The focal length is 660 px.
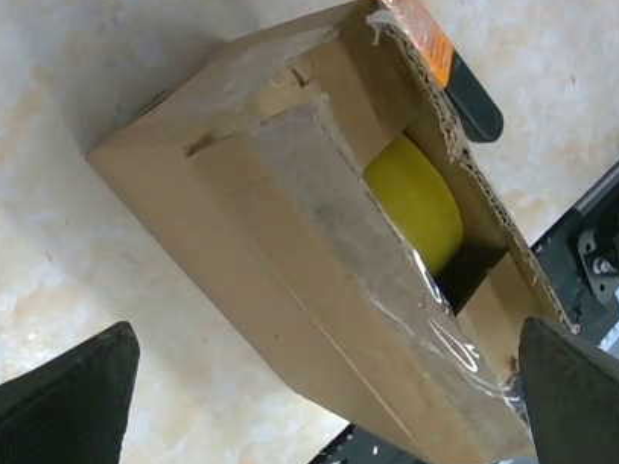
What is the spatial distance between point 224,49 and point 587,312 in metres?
0.363

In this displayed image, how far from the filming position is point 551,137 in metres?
0.477

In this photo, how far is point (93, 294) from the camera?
315mm

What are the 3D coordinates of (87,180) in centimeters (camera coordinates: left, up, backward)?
(10.3, 2.4, -30.8)

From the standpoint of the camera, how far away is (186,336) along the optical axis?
1.125 feet

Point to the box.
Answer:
(285, 235)

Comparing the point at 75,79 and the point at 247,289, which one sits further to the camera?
the point at 75,79

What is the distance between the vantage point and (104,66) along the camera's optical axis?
1.005ft

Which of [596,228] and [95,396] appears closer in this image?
[95,396]

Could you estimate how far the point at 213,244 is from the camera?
258 mm

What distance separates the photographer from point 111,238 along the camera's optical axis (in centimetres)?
31.7

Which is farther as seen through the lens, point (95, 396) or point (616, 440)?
point (95, 396)

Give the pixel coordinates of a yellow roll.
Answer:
[417, 197]

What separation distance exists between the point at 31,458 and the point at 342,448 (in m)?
0.332

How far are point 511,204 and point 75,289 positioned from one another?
30.0 centimetres

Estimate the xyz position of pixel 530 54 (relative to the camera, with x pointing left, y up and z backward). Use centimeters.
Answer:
(-15.4, 12.4, -45.6)

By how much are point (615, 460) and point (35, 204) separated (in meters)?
0.266

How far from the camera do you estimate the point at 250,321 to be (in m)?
0.315

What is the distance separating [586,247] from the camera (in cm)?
50.2
